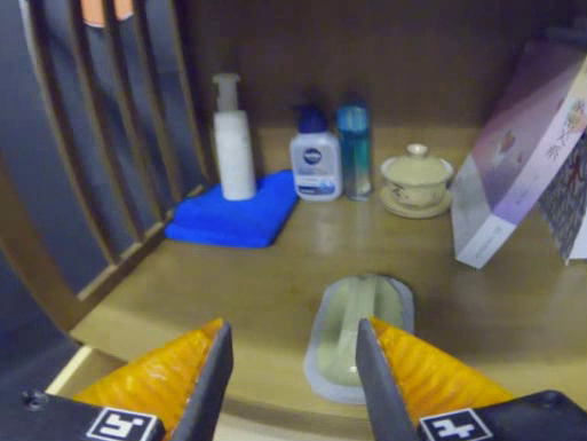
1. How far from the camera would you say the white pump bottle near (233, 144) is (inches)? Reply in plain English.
The white pump bottle near (233, 144) appears at a camera distance of 17.9 inches.
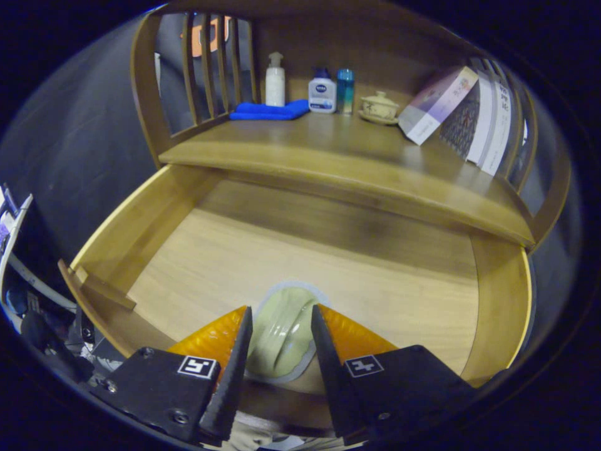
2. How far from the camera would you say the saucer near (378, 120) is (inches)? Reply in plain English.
The saucer near (378, 120) appears at a camera distance of 12.8 inches.
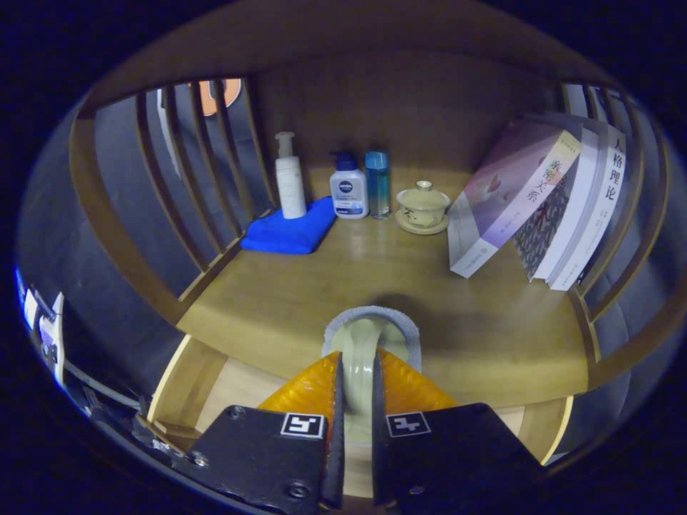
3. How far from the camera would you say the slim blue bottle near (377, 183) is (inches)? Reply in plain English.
The slim blue bottle near (377, 183) appears at a camera distance of 13.8 inches.
